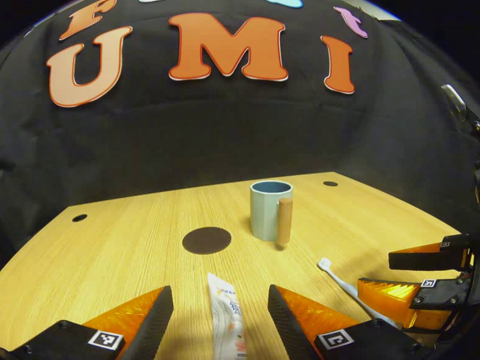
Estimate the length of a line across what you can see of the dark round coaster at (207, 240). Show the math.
Physical span ~ 8.5 cm
Opposite edges: (182, 240), (231, 240)
Span in the image = 231 - 182 = 49 px
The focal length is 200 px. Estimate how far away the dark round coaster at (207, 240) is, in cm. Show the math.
Distance from the camera = focal length * physical span / span in the image = 200 * 8.5 / 49 = 34.7 cm
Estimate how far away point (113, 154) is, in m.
0.512
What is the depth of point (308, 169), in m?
0.661
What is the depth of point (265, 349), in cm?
14.1
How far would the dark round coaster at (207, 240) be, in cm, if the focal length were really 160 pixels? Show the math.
Distance from the camera = focal length * physical span / span in the image = 160 * 8.5 / 49 = 27.8 cm
